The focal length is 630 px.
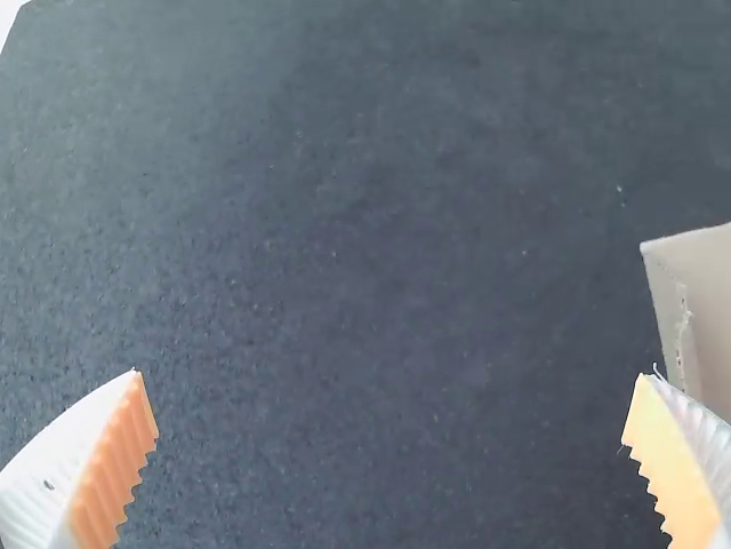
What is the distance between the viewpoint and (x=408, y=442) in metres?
0.30

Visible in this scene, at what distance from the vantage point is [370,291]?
33.7 centimetres

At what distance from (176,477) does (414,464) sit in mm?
123

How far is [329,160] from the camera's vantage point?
0.38m

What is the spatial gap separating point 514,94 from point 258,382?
24.3cm

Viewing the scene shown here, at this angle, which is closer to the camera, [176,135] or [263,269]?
[263,269]

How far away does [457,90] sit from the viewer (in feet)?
1.31

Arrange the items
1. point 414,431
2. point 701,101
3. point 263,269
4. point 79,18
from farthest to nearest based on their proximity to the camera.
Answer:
point 79,18 → point 701,101 → point 263,269 → point 414,431

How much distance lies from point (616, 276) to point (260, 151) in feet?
0.75

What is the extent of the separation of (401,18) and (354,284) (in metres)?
0.23

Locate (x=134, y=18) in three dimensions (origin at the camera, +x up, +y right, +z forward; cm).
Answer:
(24.4, -23.7, 48.1)

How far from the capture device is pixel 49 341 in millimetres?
337

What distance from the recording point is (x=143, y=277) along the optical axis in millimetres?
353

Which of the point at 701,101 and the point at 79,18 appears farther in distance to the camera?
the point at 79,18

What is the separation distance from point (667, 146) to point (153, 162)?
0.34m

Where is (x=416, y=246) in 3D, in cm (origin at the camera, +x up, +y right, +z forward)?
(2.2, 1.2, 34.7)

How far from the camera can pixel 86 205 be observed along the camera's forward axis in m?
0.38

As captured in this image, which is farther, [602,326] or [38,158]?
[38,158]

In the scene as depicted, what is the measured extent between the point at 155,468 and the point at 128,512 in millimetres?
31

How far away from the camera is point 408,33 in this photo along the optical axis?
0.43 metres

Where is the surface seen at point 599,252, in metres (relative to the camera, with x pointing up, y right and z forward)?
(0.019, 0.114, 0.336)

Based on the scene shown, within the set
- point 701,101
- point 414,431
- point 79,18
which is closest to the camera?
point 414,431

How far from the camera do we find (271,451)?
0.30 m
